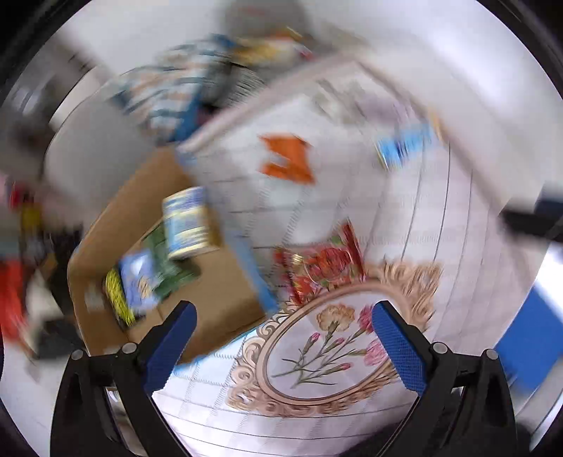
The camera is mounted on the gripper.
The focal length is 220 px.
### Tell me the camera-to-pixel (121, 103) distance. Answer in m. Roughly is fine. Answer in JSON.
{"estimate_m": 0.56}

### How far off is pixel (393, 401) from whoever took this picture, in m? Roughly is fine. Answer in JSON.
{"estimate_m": 0.24}

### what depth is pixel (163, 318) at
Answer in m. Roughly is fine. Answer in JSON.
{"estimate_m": 0.30}

